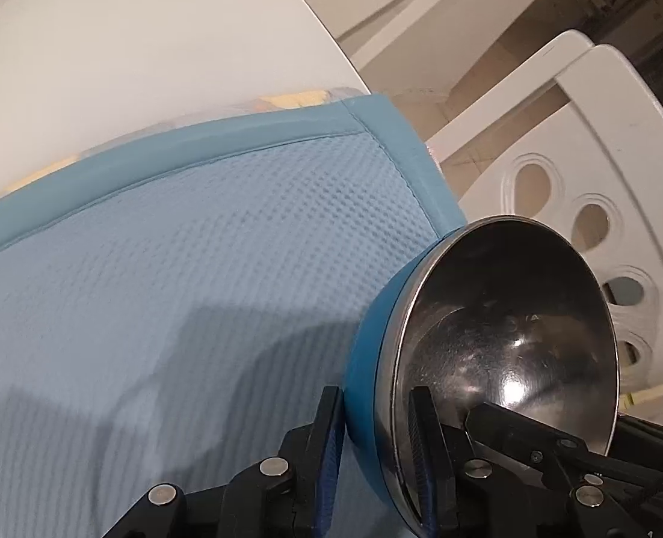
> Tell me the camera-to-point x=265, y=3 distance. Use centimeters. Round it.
30 centimetres.
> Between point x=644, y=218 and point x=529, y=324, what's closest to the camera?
It's point x=529, y=324.
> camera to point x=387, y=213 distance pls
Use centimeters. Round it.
The depth is 23 centimetres.
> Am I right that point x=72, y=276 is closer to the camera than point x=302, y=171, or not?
yep
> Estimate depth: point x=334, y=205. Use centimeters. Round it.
Estimated at 22 centimetres.
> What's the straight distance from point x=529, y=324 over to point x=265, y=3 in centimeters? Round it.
37 centimetres
